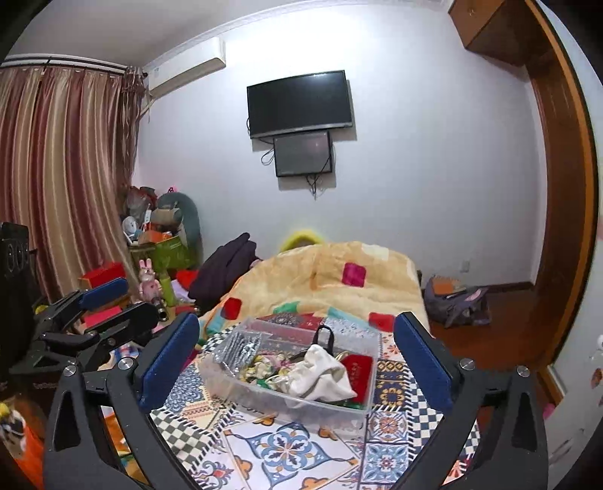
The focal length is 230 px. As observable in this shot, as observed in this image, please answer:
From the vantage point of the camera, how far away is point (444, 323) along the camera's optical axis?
48.82 inches

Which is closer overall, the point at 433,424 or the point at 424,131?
the point at 433,424

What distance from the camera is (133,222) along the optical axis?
5.711 feet

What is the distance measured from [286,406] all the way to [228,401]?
0.118 metres

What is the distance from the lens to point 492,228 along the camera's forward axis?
1317 mm

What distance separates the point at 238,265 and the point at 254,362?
0.745 m

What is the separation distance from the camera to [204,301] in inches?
38.30

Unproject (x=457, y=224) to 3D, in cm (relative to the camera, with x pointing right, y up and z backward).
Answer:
(119.3, 19.0, -139.9)

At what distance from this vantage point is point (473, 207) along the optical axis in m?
1.322

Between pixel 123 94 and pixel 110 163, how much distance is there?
71.7 cm

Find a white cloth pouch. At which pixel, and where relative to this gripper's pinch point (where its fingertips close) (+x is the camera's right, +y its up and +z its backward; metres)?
[320,373], offset (0.034, -0.129, -0.152)

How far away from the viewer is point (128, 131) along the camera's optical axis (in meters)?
1.647

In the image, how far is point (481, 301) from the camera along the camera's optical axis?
1.134 metres

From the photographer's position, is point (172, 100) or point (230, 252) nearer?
point (230, 252)

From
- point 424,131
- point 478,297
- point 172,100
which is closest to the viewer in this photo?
point 478,297

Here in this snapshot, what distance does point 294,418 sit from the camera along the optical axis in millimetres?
274

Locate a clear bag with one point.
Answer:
[237,347]

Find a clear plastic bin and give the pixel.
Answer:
(230, 386)

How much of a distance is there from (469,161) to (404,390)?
1.658m

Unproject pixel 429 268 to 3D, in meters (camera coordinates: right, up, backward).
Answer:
(1.021, -0.137, -1.553)
